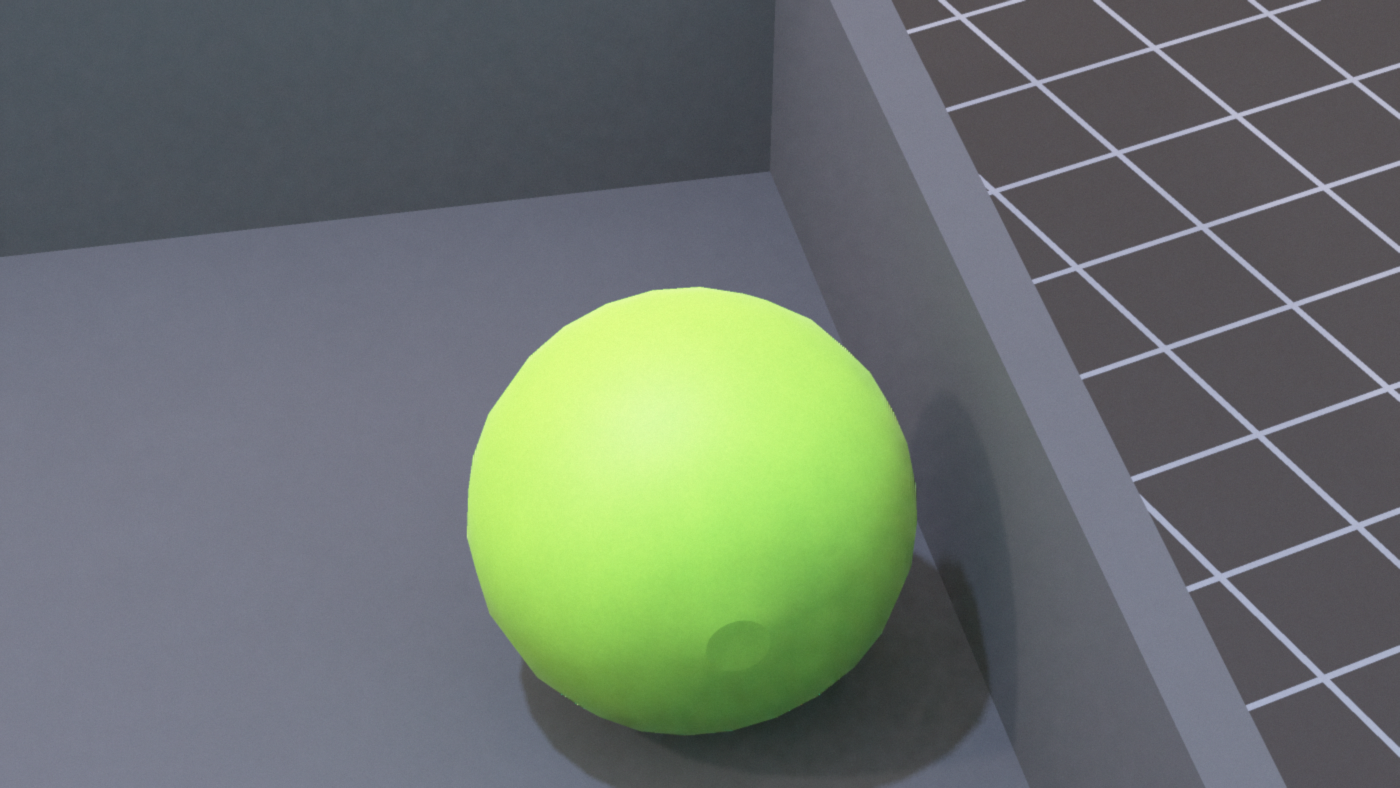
| pixel (351, 704) camera distance | 26.6 in |
| camera range to pixel (1382, 724) | 26.8 in |
| true distance pixel (468, 444) to pixel (351, 704) | 3.2 in |
| distance camera to pixel (389, 334) | 30.3 in |
| range pixel (1184, 106) to pixel (863, 451) | 9.6 in |
| measured depth of pixel (863, 451) | 25.0 in |
| proximity winner pixel (468, 444) vs pixel (1184, 106) | Pixel (468, 444) |
| measured distance pixel (1382, 724) to pixel (965, 576) | 3.3 in |
